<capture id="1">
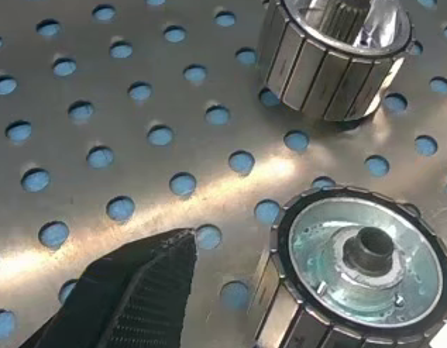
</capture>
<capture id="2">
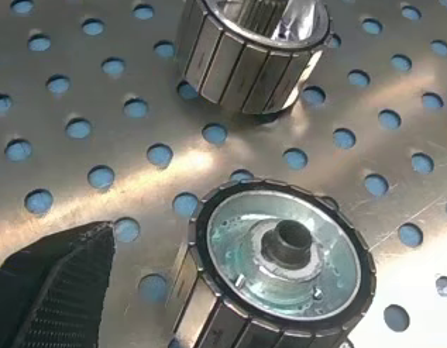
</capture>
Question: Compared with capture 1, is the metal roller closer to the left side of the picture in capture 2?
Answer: Yes

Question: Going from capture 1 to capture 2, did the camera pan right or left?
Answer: Right

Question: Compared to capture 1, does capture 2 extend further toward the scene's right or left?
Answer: Right

